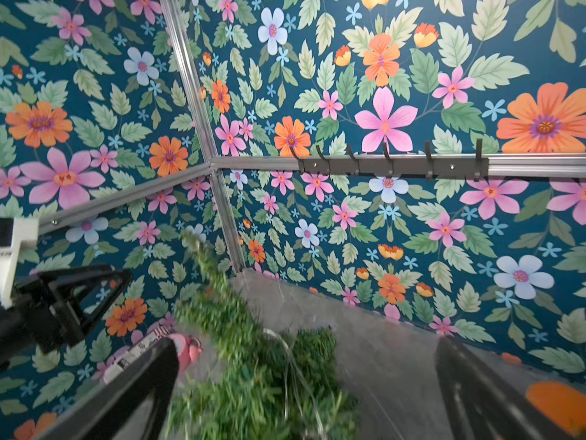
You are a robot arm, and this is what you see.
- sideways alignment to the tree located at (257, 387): Left: 0.036 meters.
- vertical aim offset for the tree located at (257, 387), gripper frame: Down: 0.133 meters.
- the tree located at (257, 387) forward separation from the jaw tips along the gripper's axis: 0.064 meters.
